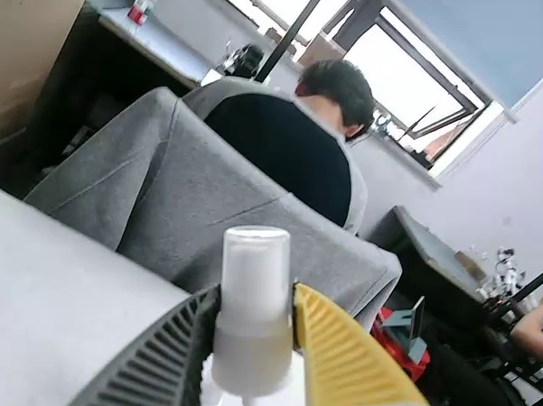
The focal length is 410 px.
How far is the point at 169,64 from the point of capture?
1320mm

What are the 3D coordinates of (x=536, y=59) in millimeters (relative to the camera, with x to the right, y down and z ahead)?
(1255, -679, 1957)

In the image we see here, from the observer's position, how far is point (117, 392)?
8.1 cm

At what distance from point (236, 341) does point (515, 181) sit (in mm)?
2553

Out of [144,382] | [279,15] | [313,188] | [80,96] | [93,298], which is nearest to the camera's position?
[144,382]

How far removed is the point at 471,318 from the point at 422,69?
1.26 meters

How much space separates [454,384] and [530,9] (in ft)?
5.47

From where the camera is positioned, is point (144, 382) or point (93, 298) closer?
point (144, 382)

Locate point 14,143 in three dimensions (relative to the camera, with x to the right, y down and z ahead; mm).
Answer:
(-764, -176, 1215)

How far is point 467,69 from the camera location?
1988mm

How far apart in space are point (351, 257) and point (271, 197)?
0.15 metres

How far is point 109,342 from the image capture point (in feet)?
1.41

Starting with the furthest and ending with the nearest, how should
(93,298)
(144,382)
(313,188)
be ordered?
1. (313,188)
2. (93,298)
3. (144,382)

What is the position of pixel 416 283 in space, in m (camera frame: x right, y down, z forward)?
(0.683, 0.382, 1.935)

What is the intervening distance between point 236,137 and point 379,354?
0.63m

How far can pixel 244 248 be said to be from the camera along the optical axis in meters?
0.12

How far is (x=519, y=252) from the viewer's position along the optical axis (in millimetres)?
2421

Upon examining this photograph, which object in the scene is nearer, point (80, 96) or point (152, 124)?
point (152, 124)

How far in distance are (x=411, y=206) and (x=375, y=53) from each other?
87.4cm

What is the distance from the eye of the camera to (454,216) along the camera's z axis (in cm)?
237.8

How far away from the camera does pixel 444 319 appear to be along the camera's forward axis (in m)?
1.95

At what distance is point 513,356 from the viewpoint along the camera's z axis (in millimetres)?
1520

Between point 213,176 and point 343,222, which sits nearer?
point 213,176
